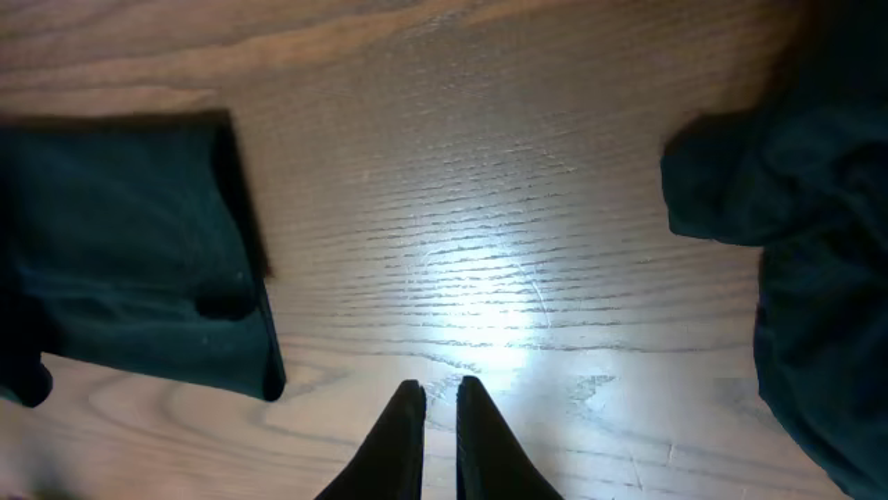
[request] how much do we shift the wrist sideways to center the fingers on the black cloth at [133, 265]
[reply] Left by 7.9 inches.
[request] how far in front of the tool tip is the black cloth at [133, 265], along the approach
[reply] 7.4 inches.
